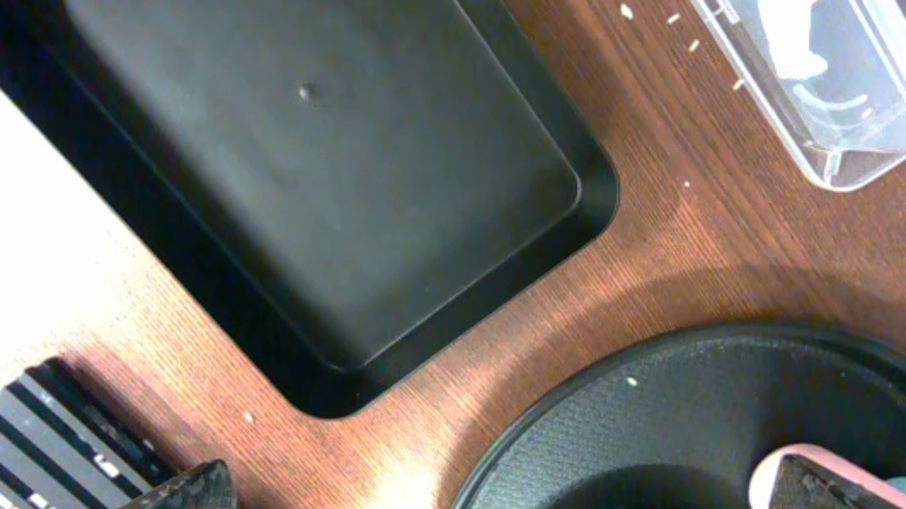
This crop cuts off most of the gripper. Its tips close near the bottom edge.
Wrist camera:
In which direction and by how much should the end effector translate sideways to align with the black tray at x=646, y=438? Should be 80 millimeters right.
What is the projected distance from the fingertips to the black tray at x=646, y=438 along the approach direction? That'd be 183 millimeters.
